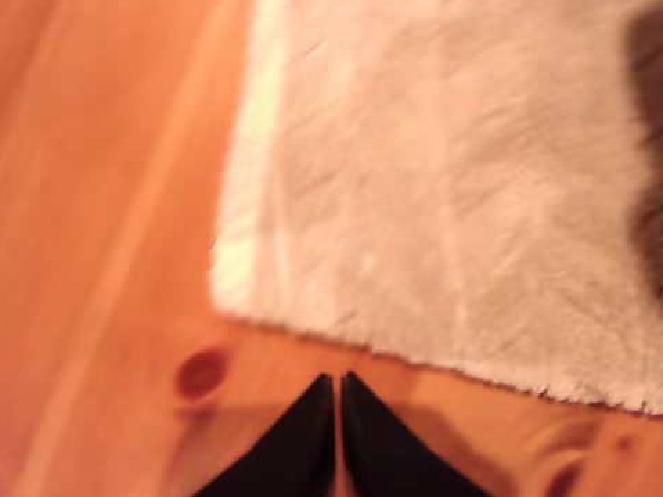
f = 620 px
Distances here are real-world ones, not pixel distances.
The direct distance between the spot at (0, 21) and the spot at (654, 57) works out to 18.5 cm.
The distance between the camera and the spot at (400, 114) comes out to 16.4 cm.
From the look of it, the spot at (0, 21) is 19.3 cm from the camera.
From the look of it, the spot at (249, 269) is 17.2 cm from the camera.
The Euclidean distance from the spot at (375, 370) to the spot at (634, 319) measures 6.5 cm.
